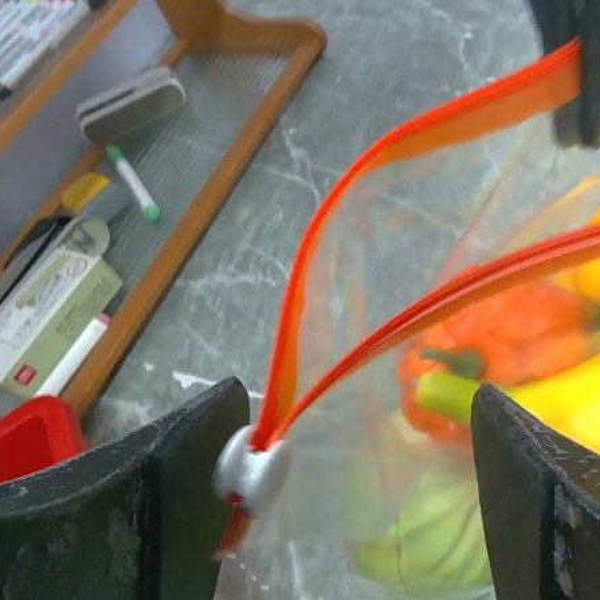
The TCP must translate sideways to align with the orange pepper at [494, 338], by 45mm right.
